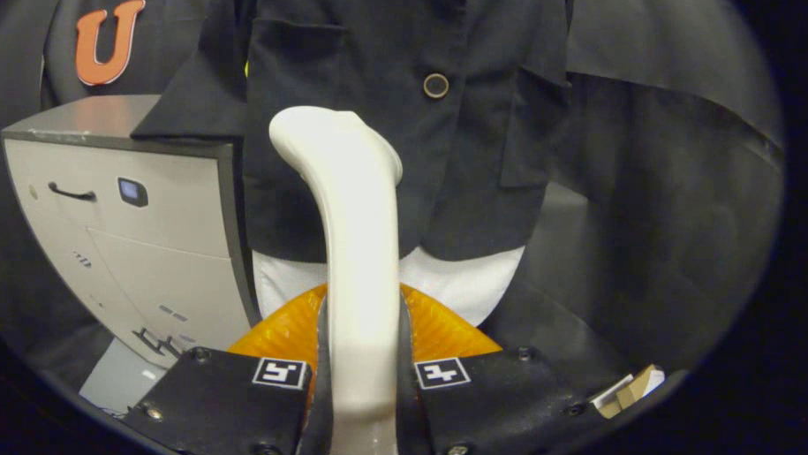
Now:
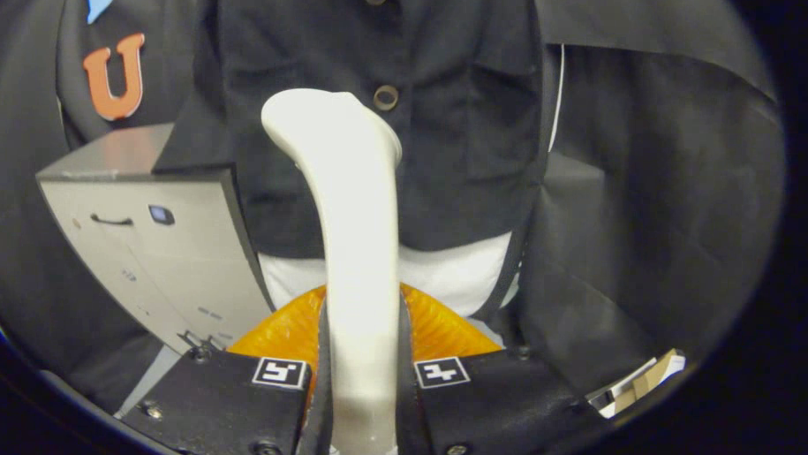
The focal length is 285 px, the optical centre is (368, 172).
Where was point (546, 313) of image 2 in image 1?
[517, 332]
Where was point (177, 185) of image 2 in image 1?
[159, 158]
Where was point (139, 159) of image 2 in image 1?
[115, 123]
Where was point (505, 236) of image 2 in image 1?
[520, 249]
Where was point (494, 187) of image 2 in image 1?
[518, 197]
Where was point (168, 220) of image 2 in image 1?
[140, 199]
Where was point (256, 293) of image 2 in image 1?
[234, 295]
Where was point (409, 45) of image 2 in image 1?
[465, 36]
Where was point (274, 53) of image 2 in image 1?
[321, 16]
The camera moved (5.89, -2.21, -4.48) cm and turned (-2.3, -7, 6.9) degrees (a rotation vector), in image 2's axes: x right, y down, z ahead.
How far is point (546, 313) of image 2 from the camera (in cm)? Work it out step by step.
In image 1: (517, 332)
Lens distortion: too large to triangulate
Estimated depth ≈ 88.3 cm
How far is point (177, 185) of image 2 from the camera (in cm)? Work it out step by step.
In image 1: (159, 158)
Lens distortion: too large to triangulate
Estimated depth ≈ 30.1 cm
